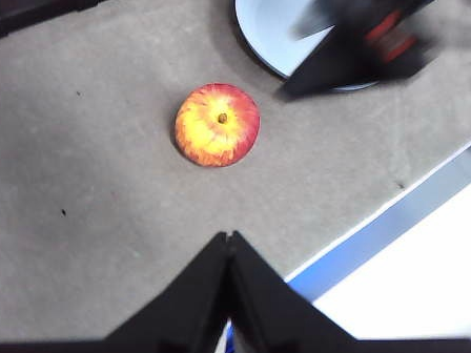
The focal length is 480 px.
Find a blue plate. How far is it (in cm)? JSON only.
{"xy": [288, 3], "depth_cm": 55.5}
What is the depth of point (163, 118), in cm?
46.8
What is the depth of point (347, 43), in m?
0.296
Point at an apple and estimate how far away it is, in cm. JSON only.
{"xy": [217, 123], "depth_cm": 43.5}
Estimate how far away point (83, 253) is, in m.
0.397
